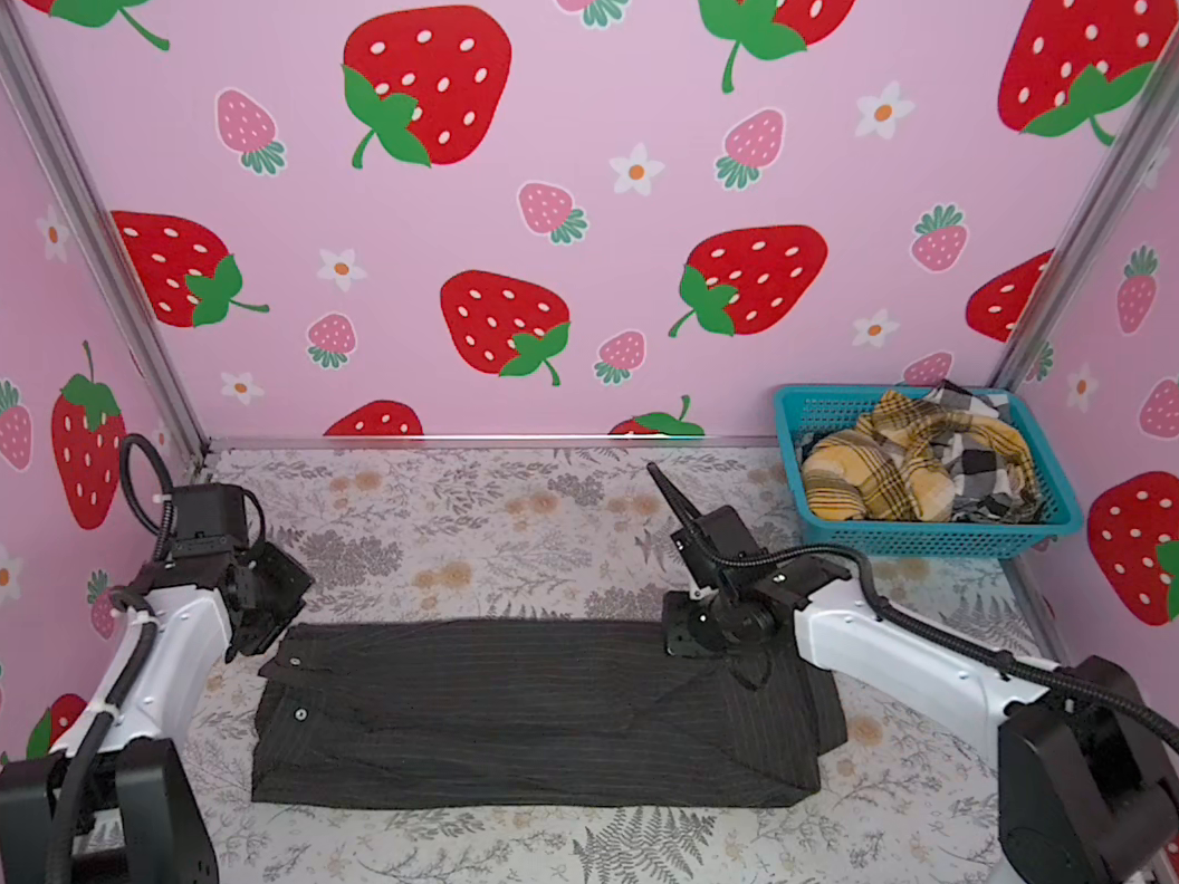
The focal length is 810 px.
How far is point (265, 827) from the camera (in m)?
0.87
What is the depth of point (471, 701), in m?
0.95
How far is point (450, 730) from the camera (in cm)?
93.2
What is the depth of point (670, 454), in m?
1.23
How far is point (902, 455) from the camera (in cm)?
109.1
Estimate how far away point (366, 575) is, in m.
1.08
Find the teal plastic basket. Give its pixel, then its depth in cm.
(878, 469), 106.0 cm
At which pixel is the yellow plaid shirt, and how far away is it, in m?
(891, 463), 1.073 m
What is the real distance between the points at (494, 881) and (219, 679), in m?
0.41
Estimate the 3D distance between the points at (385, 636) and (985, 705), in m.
0.68
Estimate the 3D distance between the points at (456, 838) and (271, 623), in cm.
30.1
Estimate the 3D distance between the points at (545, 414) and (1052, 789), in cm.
88.3
